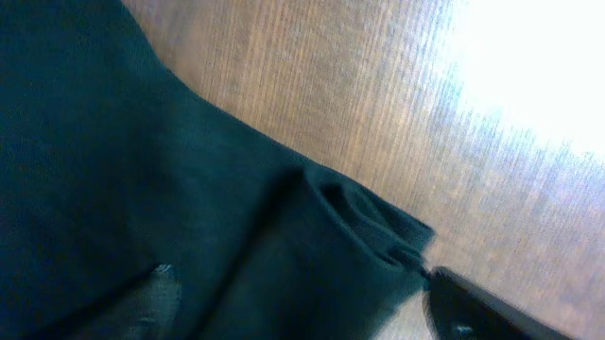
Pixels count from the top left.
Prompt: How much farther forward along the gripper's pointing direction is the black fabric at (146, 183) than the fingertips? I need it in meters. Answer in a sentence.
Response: The forward offset of the black fabric at (146, 183) from the gripper's fingertips along the gripper's pointing direction is 0.055 meters.

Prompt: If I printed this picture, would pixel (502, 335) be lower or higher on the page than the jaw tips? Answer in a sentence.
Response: In the picture, pixel (502, 335) appears lower than the jaw tips.

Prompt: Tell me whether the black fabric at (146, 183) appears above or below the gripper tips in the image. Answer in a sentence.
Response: In the image, the black fabric at (146, 183) is above the gripper tips.

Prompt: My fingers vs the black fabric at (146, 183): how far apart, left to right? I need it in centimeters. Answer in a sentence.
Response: The arm's lateral step to align the jaws with the black fabric at (146, 183) is 7.2 centimeters to the left.

